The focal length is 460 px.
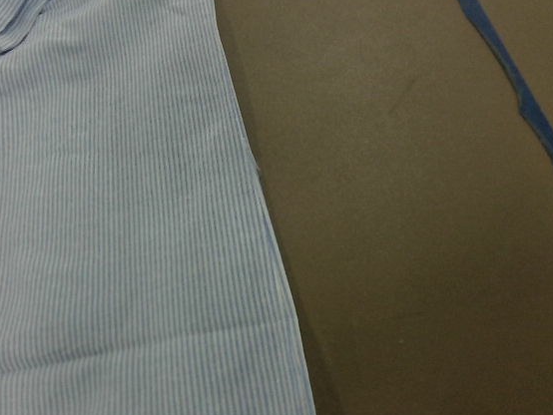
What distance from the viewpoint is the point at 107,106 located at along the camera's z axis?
0.259m

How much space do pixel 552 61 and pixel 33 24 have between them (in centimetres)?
30.7

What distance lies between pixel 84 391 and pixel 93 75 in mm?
175

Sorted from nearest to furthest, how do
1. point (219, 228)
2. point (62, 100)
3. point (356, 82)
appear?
point (219, 228), point (356, 82), point (62, 100)

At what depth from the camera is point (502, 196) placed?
20.1cm

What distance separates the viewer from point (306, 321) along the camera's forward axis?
0.194 meters

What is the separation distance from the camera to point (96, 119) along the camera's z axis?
0.256m

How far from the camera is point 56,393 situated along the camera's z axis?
19.8cm

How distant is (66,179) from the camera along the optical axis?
24.2cm

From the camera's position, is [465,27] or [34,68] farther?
[34,68]

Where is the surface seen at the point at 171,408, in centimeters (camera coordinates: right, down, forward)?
(-4.2, 8.1, 18.8)

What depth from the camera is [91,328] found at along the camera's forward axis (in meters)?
0.207

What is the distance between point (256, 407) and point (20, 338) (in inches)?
4.46

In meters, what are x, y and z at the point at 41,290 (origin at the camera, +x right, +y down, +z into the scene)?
(-0.111, 0.039, 0.217)

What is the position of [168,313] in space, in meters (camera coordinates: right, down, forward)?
(-0.048, 0.047, 0.204)

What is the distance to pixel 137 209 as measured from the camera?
22.8cm

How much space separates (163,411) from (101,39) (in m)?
0.214

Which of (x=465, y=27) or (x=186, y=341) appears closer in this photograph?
(x=186, y=341)

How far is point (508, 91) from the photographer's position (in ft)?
0.723

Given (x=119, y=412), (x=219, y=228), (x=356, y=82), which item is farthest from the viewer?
(x=356, y=82)

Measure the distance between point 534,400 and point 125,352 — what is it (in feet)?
0.532

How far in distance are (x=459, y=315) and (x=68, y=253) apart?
18.0cm
